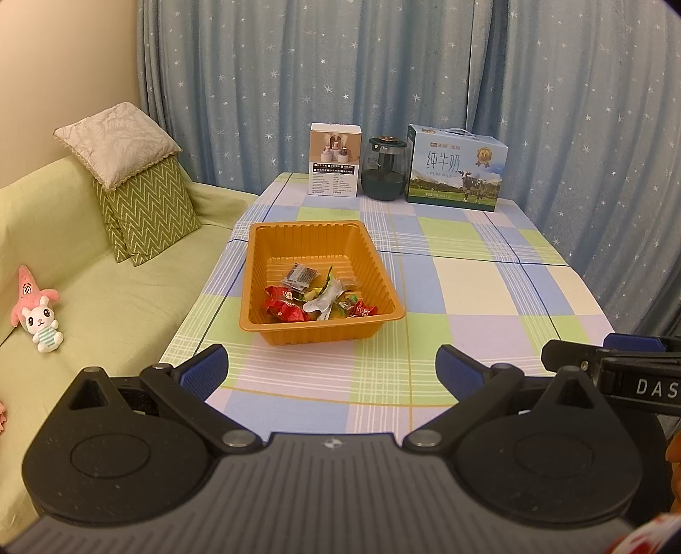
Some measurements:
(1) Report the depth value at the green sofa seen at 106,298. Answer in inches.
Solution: The depth is 36.8 in.
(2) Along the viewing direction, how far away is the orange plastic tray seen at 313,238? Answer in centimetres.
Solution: 60.3 cm.
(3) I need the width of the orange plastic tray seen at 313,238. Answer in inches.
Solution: Maybe 8.4 in.
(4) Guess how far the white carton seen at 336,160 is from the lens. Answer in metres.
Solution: 0.806 m.
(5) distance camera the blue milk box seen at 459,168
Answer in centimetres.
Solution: Maybe 79.2 cm.
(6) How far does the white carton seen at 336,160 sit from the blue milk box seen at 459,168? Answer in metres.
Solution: It's about 0.337 m.
